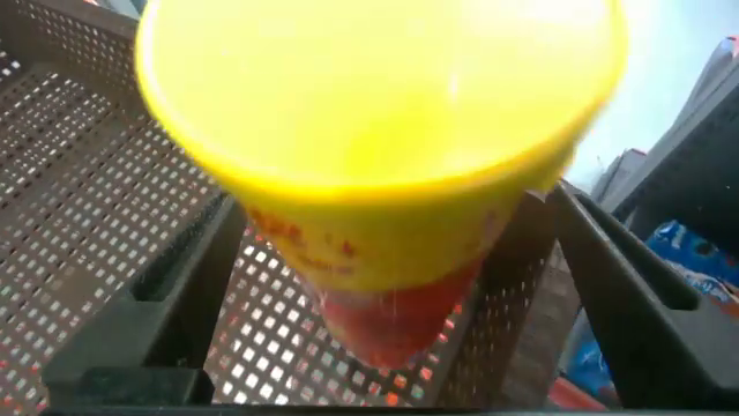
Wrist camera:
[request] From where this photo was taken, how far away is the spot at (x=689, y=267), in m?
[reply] Roughly 0.42 metres from the viewpoint.
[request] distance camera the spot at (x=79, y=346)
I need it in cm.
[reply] It's roughly 7 centimetres from the lens.
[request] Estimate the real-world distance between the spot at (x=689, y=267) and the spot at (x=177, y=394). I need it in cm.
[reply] Approximately 53 centimetres.
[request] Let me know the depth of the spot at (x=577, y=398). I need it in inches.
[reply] Roughly 17 inches.
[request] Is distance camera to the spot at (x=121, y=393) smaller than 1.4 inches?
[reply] no
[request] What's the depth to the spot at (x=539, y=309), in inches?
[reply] The depth is 6 inches.
